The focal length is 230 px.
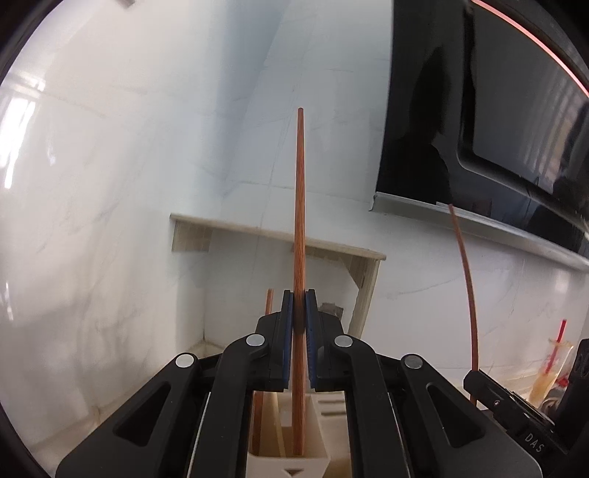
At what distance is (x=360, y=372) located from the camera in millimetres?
62

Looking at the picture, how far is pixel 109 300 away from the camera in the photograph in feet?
0.63

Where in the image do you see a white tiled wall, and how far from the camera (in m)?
(110, 184), 0.173 m

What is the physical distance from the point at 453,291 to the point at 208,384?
0.44 meters

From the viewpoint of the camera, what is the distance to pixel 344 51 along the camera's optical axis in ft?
1.26

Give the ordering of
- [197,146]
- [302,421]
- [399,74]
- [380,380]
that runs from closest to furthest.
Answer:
1. [380,380]
2. [302,421]
3. [399,74]
4. [197,146]

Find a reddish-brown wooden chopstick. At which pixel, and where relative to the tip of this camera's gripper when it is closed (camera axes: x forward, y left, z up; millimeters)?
[300, 202], offset (17, -2, 61)

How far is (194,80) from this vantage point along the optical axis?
242 mm

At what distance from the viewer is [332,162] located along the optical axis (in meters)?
0.39

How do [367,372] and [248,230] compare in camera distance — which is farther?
[248,230]

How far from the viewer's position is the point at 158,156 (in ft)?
0.77

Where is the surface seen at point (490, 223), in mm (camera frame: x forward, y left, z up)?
(261, -305, 30)

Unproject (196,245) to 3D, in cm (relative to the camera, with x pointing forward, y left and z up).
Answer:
(36.4, 17.8, -0.5)

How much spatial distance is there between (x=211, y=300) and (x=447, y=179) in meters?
0.47

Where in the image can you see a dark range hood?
(497, 110)

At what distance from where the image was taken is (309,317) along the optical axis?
0.10 metres

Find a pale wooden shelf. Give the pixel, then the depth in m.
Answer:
(280, 235), 0.263 m

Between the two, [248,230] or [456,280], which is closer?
[248,230]

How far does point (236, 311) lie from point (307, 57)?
589mm

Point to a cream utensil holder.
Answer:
(287, 460)

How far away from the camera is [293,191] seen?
1.330 feet

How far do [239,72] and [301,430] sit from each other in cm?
51.4
